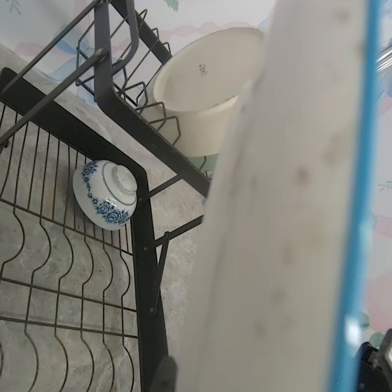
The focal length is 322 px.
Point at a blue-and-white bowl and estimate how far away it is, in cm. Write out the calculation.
Location: (104, 193)
Opposite edges: (74, 195), (137, 195)
Span in the image = 137 - 74 = 63 px
Actual span: about 9.3 cm
Distance from the camera = focal length * actual span / span in the image = 322 * 9.3 / 63 = 47.5 cm
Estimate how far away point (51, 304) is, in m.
0.40
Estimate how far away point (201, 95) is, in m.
0.32
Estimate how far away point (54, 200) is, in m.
0.48
